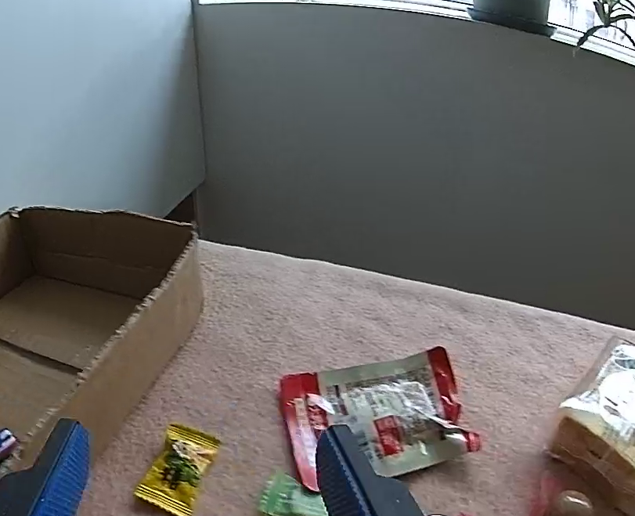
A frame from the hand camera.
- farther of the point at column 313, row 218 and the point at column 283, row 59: point at column 313, row 218
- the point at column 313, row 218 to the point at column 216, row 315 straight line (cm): 53.3
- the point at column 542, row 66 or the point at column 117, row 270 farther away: point at column 542, row 66
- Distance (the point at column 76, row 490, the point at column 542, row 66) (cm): 75.3
